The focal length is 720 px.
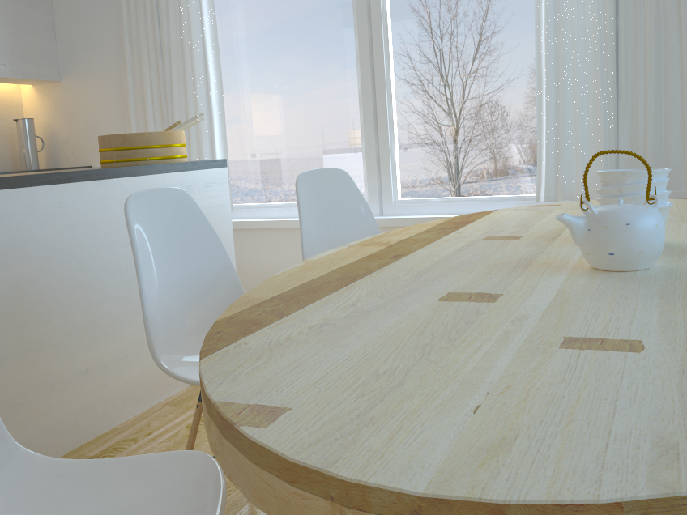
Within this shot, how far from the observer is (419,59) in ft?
13.2

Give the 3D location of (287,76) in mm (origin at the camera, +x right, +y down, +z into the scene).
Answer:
(-346, -1112, 4367)

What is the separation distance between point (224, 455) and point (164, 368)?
976 mm

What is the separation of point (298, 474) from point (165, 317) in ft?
4.00

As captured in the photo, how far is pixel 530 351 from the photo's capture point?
2.73 feet

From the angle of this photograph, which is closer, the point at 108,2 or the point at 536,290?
the point at 536,290

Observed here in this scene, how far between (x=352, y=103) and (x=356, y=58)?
0.85ft

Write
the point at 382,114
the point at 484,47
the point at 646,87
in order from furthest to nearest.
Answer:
the point at 382,114 → the point at 484,47 → the point at 646,87

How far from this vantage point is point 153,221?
5.91 feet

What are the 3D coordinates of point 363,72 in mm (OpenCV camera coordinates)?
(115, -1074, 4123)

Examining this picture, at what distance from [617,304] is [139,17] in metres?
4.23

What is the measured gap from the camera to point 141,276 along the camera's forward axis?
167cm

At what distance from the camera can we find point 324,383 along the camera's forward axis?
77cm

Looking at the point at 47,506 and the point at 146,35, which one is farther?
the point at 146,35

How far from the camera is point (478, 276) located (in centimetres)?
129

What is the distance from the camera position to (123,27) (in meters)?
4.60

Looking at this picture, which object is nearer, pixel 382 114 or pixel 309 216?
pixel 309 216

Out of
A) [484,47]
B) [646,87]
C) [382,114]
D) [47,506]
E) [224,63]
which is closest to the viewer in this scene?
[47,506]

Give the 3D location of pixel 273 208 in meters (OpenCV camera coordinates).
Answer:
(-0.44, -0.31, 4.53)

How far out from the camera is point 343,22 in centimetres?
416

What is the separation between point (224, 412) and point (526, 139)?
11.2ft

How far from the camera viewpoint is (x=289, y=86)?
4.37 metres

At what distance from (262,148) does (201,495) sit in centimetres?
359
